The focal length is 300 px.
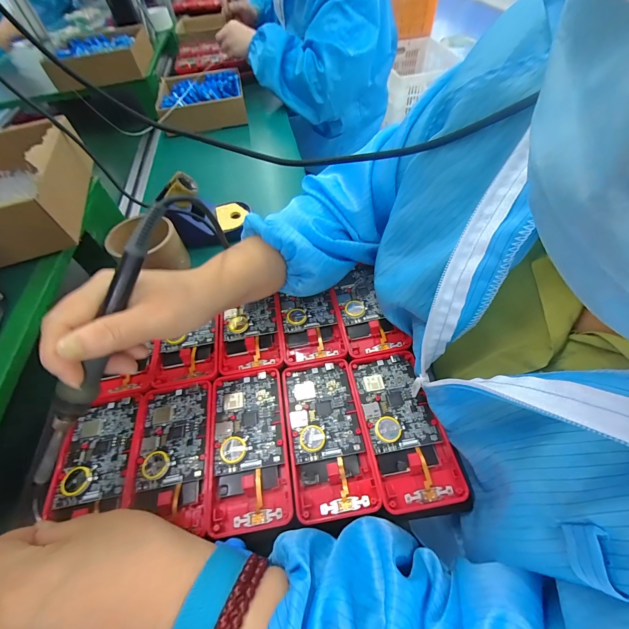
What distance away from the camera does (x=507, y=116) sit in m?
0.184

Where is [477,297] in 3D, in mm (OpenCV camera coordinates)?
(96, -10, 178)

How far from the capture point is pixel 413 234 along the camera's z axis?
252mm

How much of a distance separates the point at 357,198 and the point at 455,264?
0.145 metres

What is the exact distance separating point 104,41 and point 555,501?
1.142 m

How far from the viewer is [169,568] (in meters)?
0.162

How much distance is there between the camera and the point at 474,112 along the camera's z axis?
0.194 m

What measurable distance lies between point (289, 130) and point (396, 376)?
0.744 m

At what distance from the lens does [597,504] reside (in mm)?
134

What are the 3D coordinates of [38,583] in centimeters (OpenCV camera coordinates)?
(-13.4, 13.1, 14.6)

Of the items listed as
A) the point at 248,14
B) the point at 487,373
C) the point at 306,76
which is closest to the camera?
the point at 487,373

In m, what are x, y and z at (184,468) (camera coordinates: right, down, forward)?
(-0.104, 0.123, 0.241)

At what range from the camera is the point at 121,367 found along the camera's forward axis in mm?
216

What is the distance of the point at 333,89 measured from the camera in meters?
0.669

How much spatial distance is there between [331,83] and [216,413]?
720 millimetres

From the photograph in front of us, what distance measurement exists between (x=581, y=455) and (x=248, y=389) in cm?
23.1

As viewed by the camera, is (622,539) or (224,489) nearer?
(622,539)

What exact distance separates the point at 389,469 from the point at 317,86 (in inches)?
29.75

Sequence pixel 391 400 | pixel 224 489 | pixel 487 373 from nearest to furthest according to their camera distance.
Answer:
pixel 487 373, pixel 224 489, pixel 391 400

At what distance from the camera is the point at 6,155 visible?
1.253 feet

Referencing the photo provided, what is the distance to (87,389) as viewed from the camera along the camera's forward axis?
0.194 m

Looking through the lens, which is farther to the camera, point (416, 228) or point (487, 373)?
point (416, 228)
